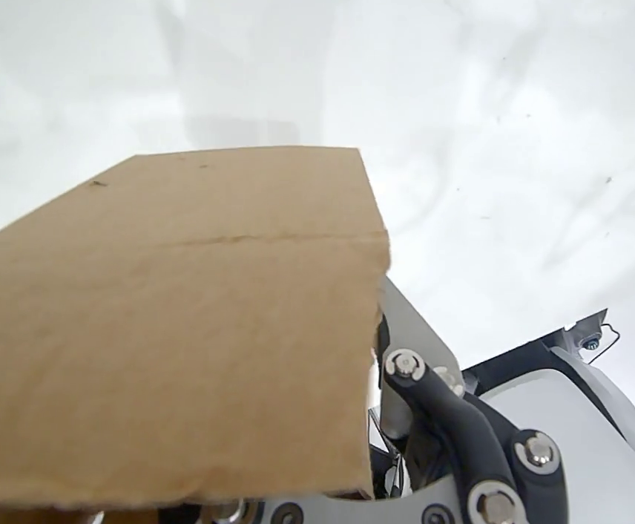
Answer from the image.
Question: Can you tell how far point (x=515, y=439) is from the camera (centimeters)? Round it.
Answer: 7 centimeters

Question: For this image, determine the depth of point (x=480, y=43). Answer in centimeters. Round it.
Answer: 16 centimeters

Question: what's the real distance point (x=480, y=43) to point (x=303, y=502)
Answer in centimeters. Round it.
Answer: 19 centimeters

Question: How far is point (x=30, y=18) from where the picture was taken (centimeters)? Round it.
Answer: 15 centimeters

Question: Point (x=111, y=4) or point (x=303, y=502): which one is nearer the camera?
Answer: Point (x=303, y=502)

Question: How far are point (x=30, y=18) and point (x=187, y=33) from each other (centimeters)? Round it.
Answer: 6 centimeters

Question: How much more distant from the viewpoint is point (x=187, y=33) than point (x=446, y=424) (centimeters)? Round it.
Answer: 8 centimeters

